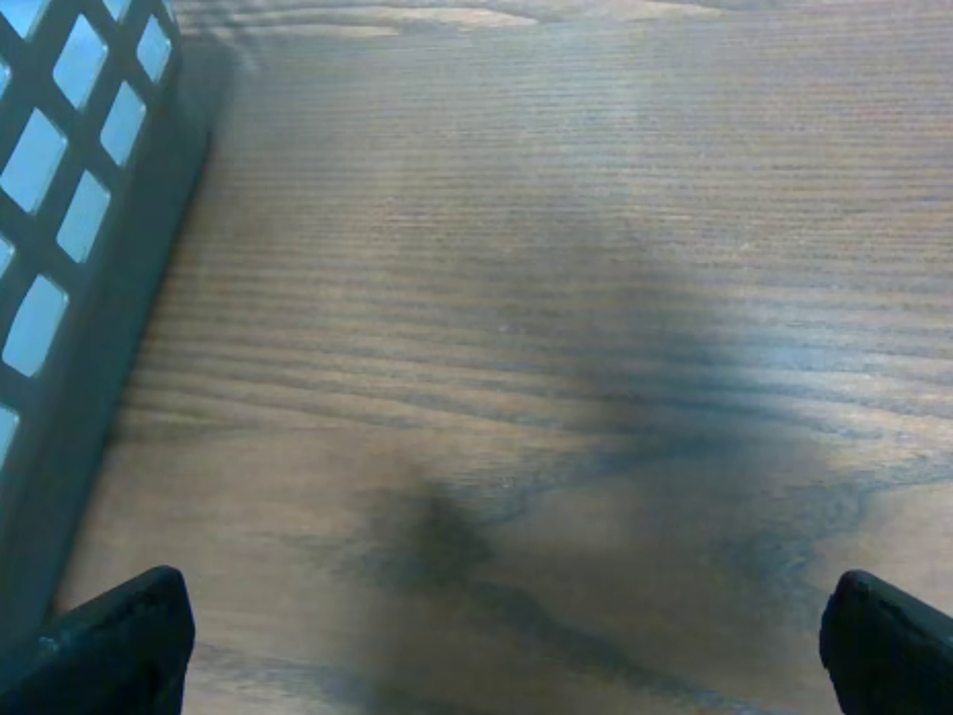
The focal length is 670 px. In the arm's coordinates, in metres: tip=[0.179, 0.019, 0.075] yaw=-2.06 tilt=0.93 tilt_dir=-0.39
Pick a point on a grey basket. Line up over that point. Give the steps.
Grey basket: pixel (25, 126)
Spot straight below the gripper: (539, 650)
Gap right in the image ≈ -0.119 m
Gap up in the image ≈ 0.113 m
Image right, in the arm's axes = (cos(yaw), sin(yaw)) = (cos(-2.06), sin(-2.06)) = (-0.470, -0.883)
Image up, in the arm's axes = (-sin(yaw), cos(yaw)) = (0.883, -0.470)
Move = gap right × image right + gap up × image up = -0.119 × (-0.470, -0.883) + 0.113 × (0.883, -0.470) = (0.156, 0.052) m
Target = tip + move = (0.179, 0.019) + (0.156, 0.052) = (0.335, 0.071) m
Length of the move = √(0.156² + 0.052²) = 0.164 m
Lined up to begin with (within 0.02 m)? 0.164 ≥ 0.02, so no
